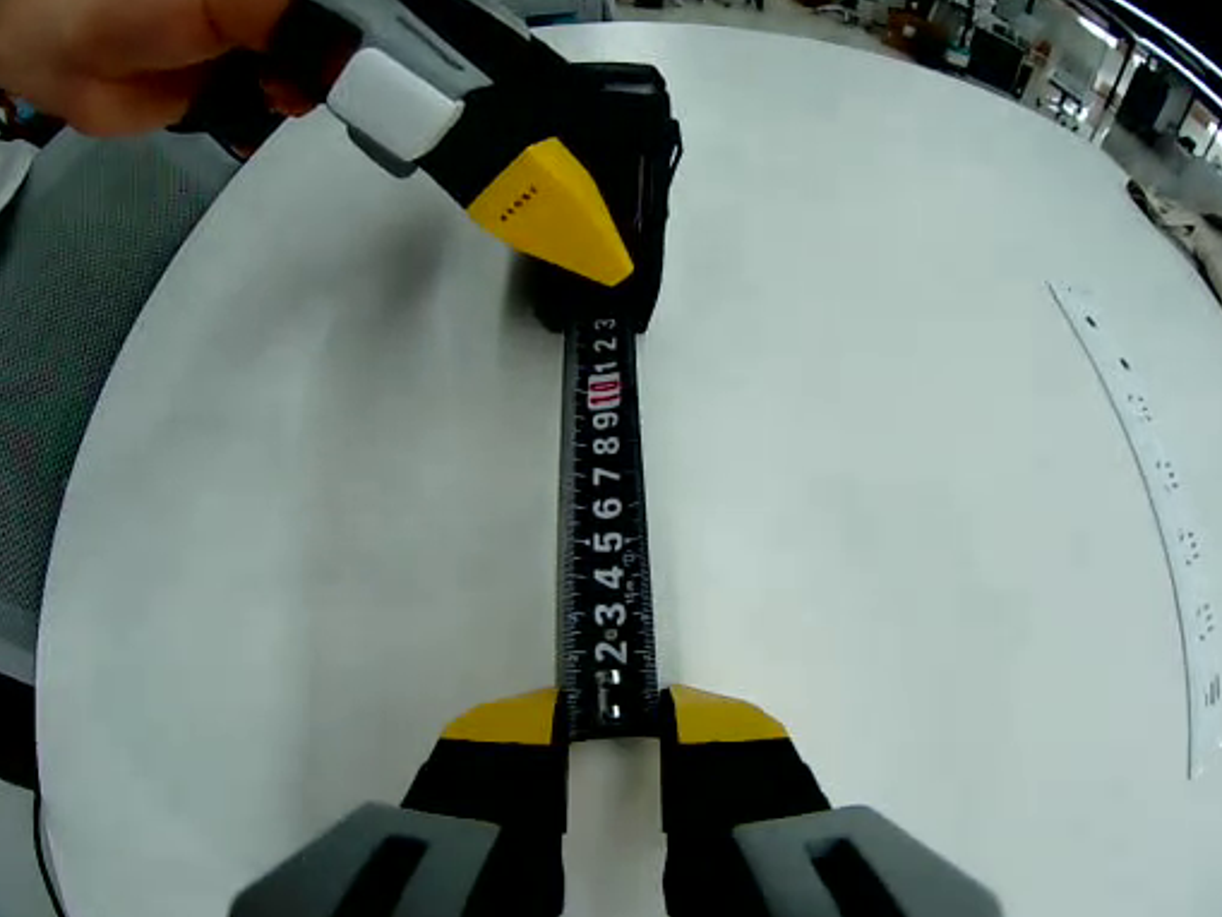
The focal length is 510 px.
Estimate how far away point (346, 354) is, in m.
0.183
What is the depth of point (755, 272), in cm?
20.2
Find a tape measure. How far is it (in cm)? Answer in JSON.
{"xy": [606, 644], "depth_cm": 11.6}
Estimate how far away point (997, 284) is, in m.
0.210
